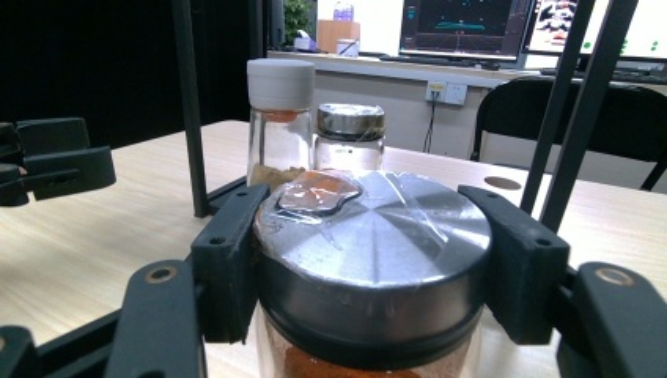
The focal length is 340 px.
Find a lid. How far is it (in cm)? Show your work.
Location: (373, 237)
Endpoints: (260, 270), (482, 270)
Size in the image = 482 - 260 = 222 px
Real size ≈ 4.7 cm
Depth = focal length · real size / size in the image = 340 · 4.7 / 222 = 7.2 cm
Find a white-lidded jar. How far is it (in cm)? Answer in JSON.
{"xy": [280, 77], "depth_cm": 25.8}
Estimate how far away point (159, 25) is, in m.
1.34
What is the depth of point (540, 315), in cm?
7.3
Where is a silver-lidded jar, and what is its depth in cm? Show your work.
Location: (351, 123)
Endpoints: (315, 137), (383, 137)
Size in the image = 383 - 315 = 68 px
Real size ≈ 4.7 cm
Depth = focal length · real size / size in the image = 340 · 4.7 / 68 = 23.5 cm
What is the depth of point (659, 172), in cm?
88.4
